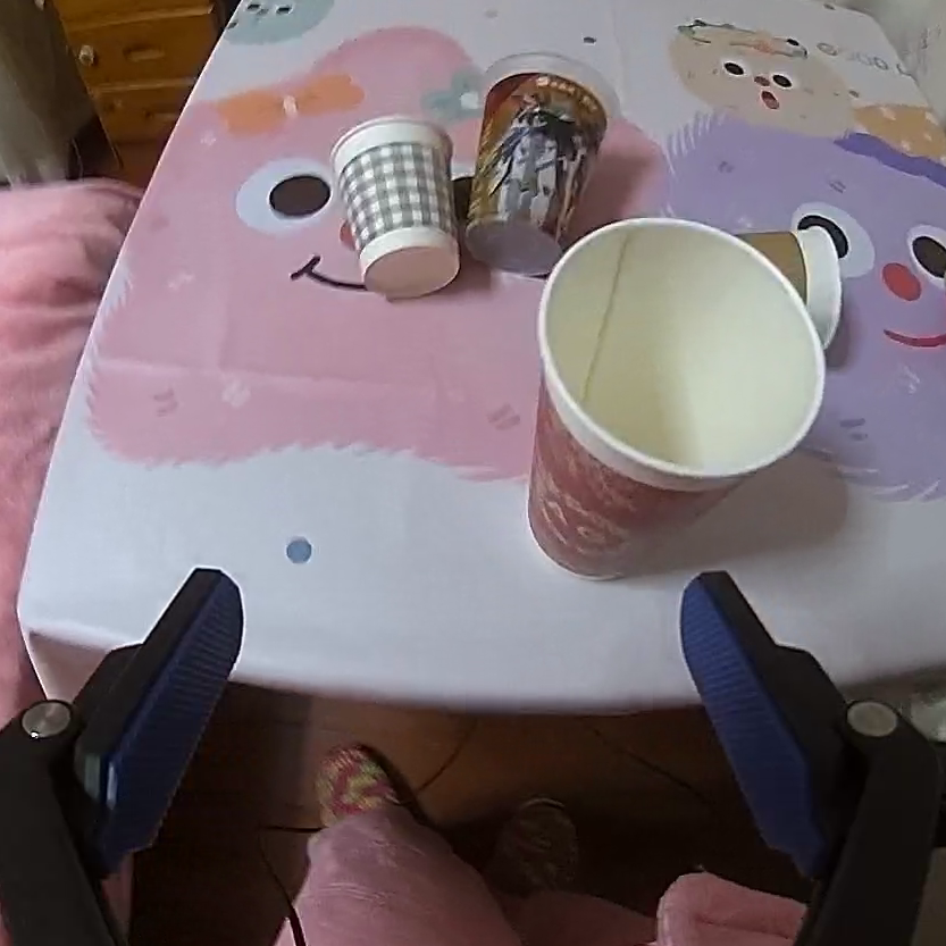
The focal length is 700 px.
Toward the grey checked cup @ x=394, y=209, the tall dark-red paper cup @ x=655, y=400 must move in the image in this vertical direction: up.
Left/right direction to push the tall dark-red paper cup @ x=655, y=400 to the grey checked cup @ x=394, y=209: left.
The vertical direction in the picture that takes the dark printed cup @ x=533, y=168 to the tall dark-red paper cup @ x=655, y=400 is down.
